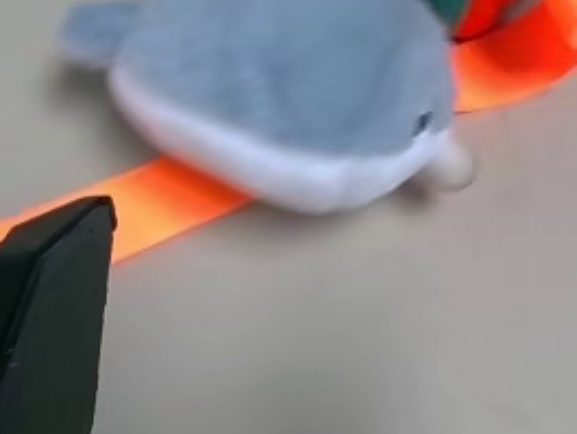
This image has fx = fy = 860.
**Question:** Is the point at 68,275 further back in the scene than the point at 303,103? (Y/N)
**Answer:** N.

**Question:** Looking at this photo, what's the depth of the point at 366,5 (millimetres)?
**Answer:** 211 mm.

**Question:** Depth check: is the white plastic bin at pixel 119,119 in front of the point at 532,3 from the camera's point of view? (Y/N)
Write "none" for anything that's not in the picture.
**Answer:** none

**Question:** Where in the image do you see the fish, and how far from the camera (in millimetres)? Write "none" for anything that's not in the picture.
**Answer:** 286,73, 208 mm

